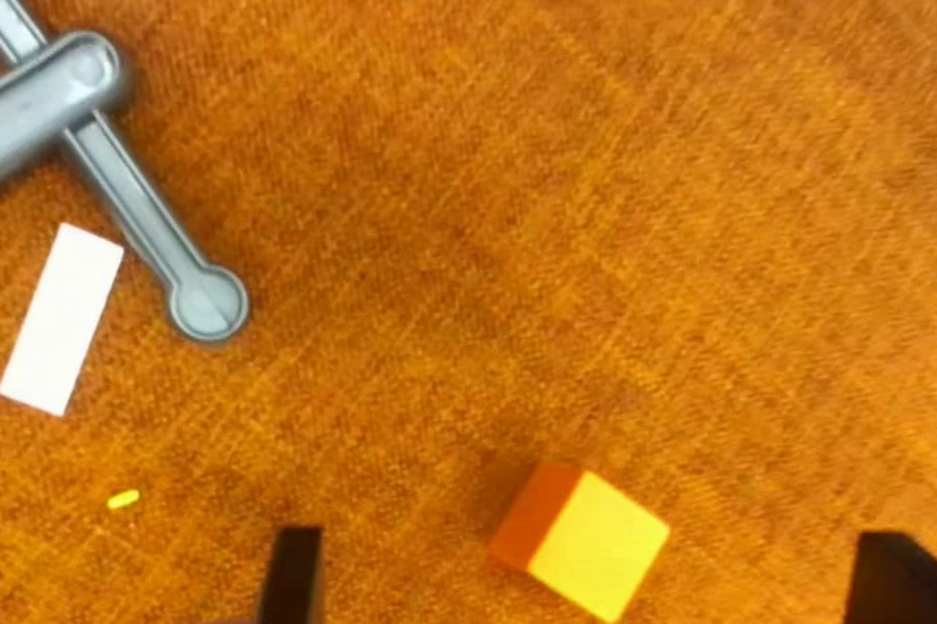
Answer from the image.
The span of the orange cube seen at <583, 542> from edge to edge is 3.4 centimeters.
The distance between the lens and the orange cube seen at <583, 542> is 20.4 centimeters.
